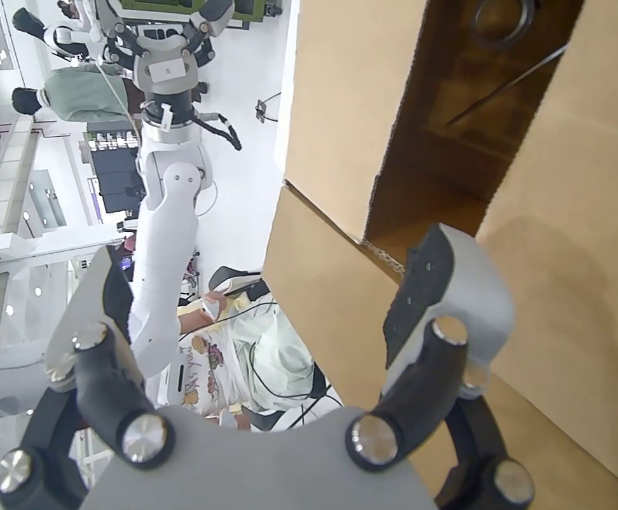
Identify the one closer to the camera: the spot at pixel [158, 303] or the spot at pixel [262, 70]. Tell me briefly.
The spot at pixel [158, 303], I think.
Checking: how far is the spot at pixel [356, 110] from my camera right now (mm)? Tell me briefly.
It's about 207 millimetres away.
Could you work out the distance between the spot at pixel [379, 44] and the spot at pixel [356, 110] (mm)? Tell me briefly.
The distance is about 43 millimetres.
Which sits further from the lens, the spot at pixel [379, 44] or the spot at pixel [2, 389]? Tell me briefly.
The spot at pixel [2, 389].
Please determine whether the spot at pixel [196, 131] is closer to the camera than the spot at pixel [315, 139].
No
dist the spot at pixel [315, 139] to the spot at pixel [158, 303] (mm)? Tell me briefly.
Somewhere around 379 millimetres.
